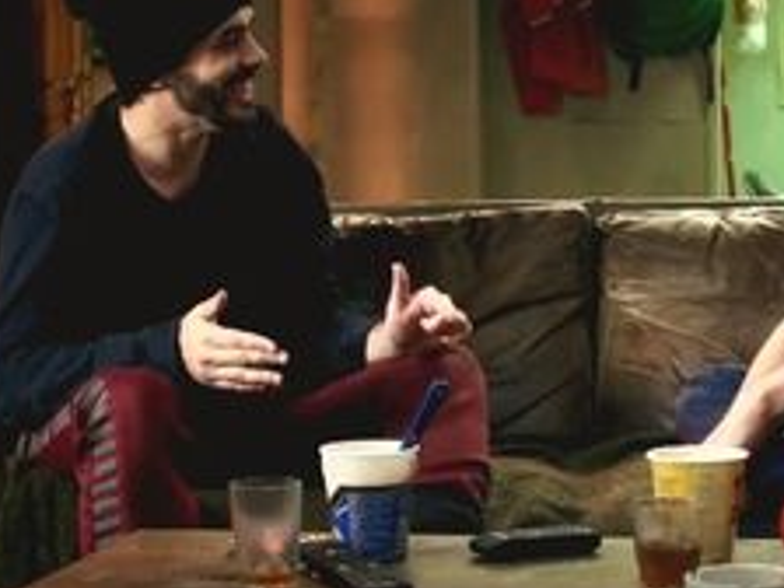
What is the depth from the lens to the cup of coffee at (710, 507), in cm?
203.9
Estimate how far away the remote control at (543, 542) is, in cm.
211.9
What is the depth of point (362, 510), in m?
2.065
